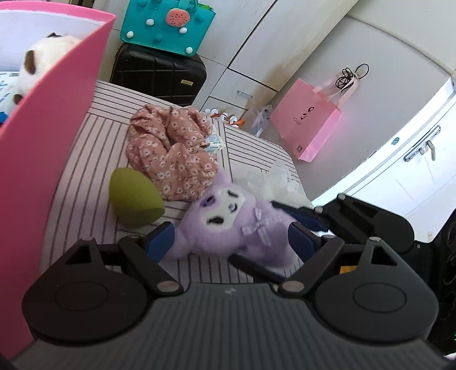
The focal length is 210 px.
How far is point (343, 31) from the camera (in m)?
0.776
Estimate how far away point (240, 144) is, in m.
0.323
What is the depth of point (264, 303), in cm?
4.9
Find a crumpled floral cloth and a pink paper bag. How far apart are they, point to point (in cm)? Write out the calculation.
Crumpled floral cloth: pixel (170, 150), depth ≈ 17.9 cm
Pink paper bag: pixel (308, 125), depth ≈ 79.7 cm
Gap across the image ≈ 40.8 cm
Depth gap = 79.7 − 17.9 = 61.8 cm
Straight-line distance = √(gap across the image² + depth gap²) = √(40.8² + 61.8²) = 74.1 cm
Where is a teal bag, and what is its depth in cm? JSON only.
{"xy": [168, 25], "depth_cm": 55.9}
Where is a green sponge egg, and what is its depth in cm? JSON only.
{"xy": [132, 196], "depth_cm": 14.5}
